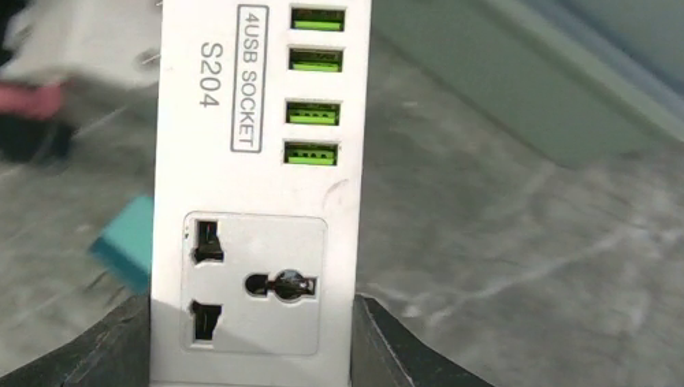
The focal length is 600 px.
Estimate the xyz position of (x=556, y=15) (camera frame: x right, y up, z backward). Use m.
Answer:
(0.102, 0.085, -0.306)

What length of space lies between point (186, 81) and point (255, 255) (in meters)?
0.044

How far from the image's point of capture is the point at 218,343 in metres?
0.140

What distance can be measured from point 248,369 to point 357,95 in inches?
2.81

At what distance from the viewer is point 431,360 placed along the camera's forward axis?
10.1 cm

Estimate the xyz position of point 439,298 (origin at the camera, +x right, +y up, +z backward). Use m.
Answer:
(0.060, -0.066, -0.376)

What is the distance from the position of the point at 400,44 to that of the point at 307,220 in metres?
0.276

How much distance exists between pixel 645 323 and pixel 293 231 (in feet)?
1.162

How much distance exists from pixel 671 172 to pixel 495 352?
7.48 inches

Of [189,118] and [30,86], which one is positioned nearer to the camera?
[189,118]

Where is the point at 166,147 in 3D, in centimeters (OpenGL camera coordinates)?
(-4.2, 1.1, -13.9)

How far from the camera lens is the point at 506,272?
393 millimetres

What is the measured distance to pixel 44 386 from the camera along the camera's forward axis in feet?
0.273

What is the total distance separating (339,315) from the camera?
14.5cm

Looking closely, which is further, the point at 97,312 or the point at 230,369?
the point at 97,312

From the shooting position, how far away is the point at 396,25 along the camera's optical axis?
0.380 metres

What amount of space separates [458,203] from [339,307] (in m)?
0.262

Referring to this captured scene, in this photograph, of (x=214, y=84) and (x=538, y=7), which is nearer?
(x=214, y=84)

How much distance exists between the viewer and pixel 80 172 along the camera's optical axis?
0.331 m

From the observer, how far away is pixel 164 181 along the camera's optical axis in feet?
0.454

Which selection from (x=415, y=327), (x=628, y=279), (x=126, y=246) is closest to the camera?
(x=126, y=246)

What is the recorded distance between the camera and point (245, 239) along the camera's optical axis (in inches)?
5.54

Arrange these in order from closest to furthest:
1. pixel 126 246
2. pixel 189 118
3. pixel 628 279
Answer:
pixel 189 118 < pixel 126 246 < pixel 628 279
